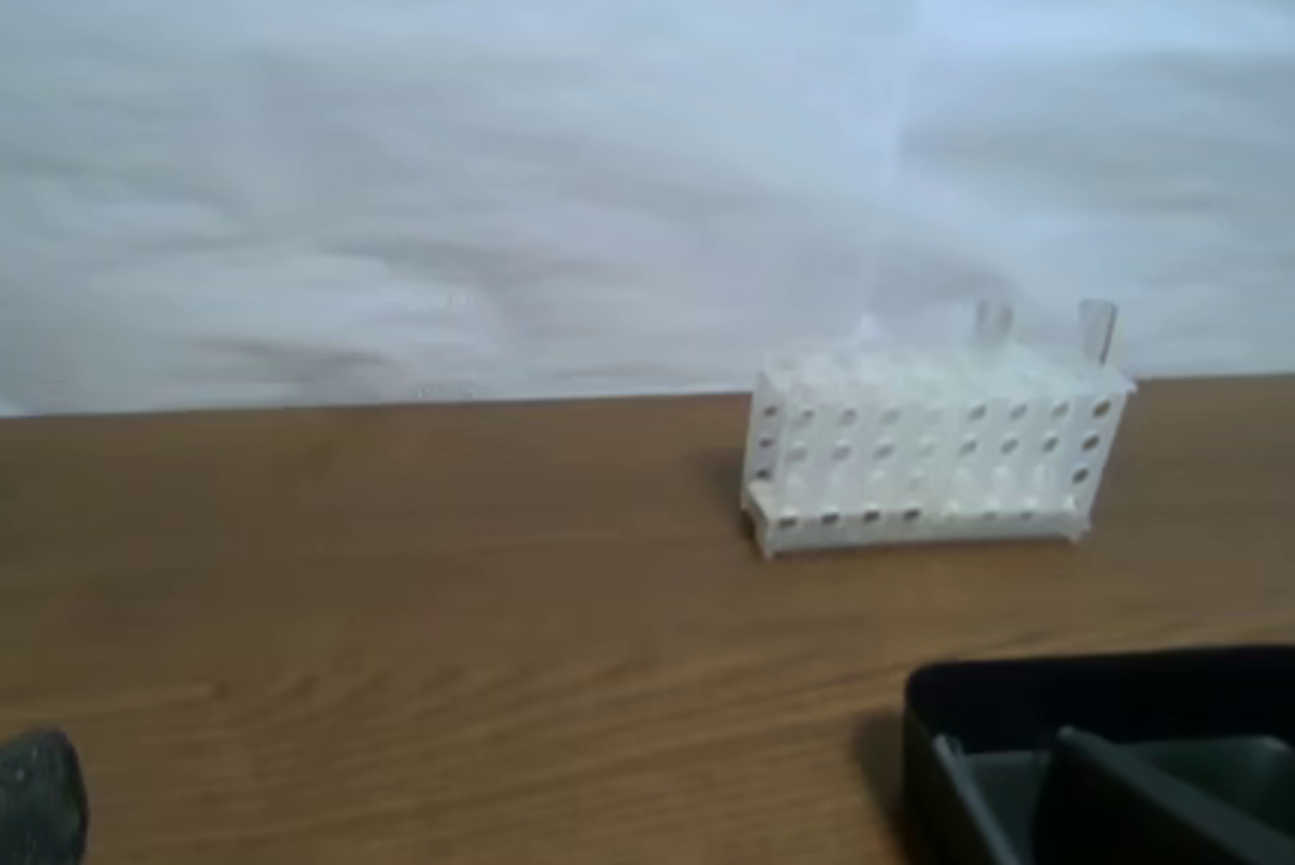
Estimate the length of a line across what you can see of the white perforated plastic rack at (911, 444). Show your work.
Actual size: about 19.1 cm
Edges: (747, 437), (1123, 415)
Size in pixels = sqrt((1123 - 747)^2 + (437 - 415)^2) = 377 px
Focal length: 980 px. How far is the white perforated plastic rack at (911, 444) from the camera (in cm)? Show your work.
Distance from the camera = focal length * actual size / size in pixels = 980 * 19.1 / 377 = 49.6 cm
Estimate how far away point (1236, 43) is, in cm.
59.5
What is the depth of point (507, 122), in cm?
57.2
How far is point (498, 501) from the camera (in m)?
0.546
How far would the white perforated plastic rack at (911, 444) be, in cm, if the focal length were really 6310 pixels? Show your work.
Distance from the camera = focal length * actual size / size in pixels = 6310 * 19.1 / 377 = 319.7 cm
